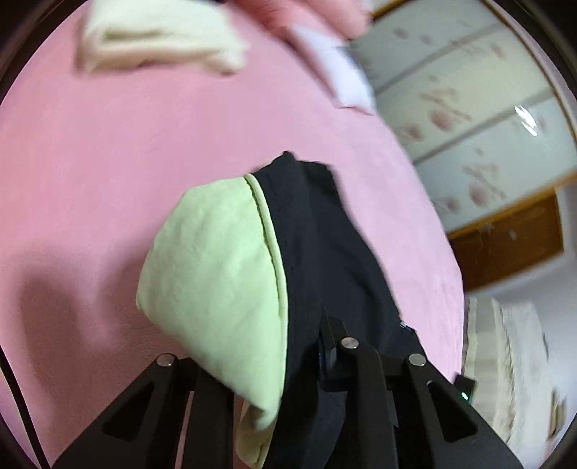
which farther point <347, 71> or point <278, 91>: point <347, 71>
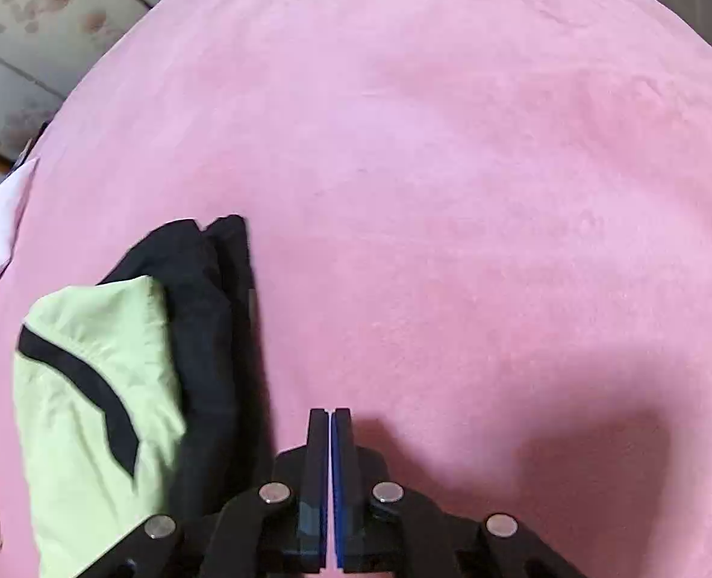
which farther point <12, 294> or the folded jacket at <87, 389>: point <12, 294>
